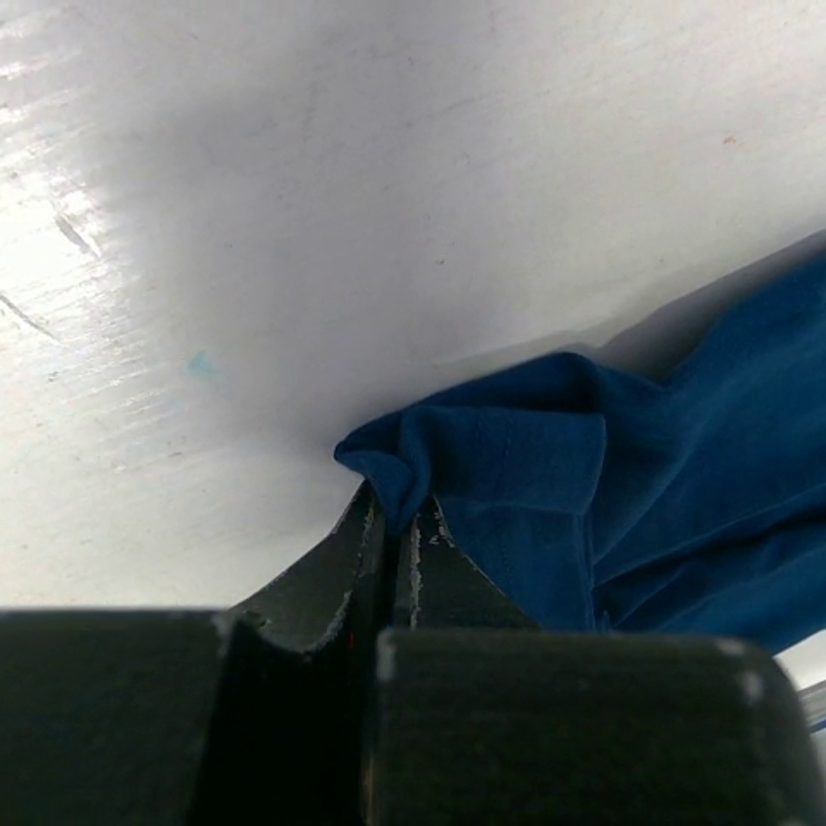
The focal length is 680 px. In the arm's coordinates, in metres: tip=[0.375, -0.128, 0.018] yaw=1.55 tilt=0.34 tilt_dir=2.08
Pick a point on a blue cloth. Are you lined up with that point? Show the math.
Blue cloth: at (716, 498)
Spot straight below the gripper: (392, 469)
Offset right in the image ≈ 0.094 m
Offset up in the image ≈ -0.032 m
Image right, in the arm's axes = (cos(yaw), sin(yaw)) = (cos(1.55), sin(1.55)) = (0.021, 1.000)
Image up, in the arm's axes = (-sin(yaw), cos(yaw)) = (-1.000, 0.021)
Move = offset right · image right + offset up · image up = 0.094 · (0.021, 1.000) + (-0.032) · (-1.000, 0.021) = (0.034, 0.093) m
Goal = tip + move = (0.375, -0.128) + (0.034, 0.093) = (0.409, -0.035) m
Distance to move = √(0.034² + 0.093²) = 0.099 m
Lined up (within 0.02 m)? 0.099 ≥ 0.02, so no
